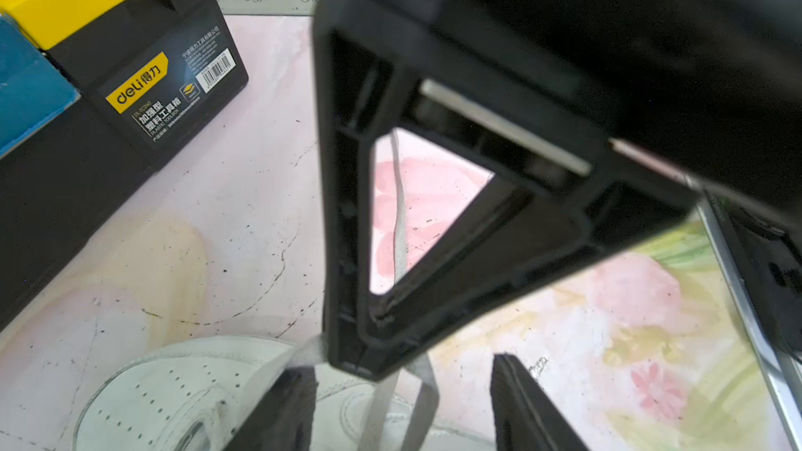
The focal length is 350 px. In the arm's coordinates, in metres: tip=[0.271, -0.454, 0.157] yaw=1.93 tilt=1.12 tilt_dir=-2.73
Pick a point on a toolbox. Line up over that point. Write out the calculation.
Toolbox: pixel (74, 64)
Spot straight below the gripper: (403, 376)
Offset right in the image: about -0.210 m
Offset up in the image: about 0.171 m
Image right, in the arm's axes = (cos(yaw), sin(yaw)) = (cos(1.93), sin(1.93)) = (-0.352, 0.936)
Image up, in the arm's axes = (-sin(yaw), cos(yaw)) = (-0.936, -0.352)
Move = offset right * image right + offset up * image up = -0.210 * (-0.352, 0.936) + 0.171 * (-0.936, -0.352) = (-0.086, -0.257) m
Goal = tip + move = (0.271, -0.454) + (-0.086, -0.257) = (0.185, -0.711) m
Distance to move = sqrt((-0.086)^2 + (-0.257)^2) = 0.271 m
Already lined up (within 0.02 m)? 0.271 >= 0.02, so no
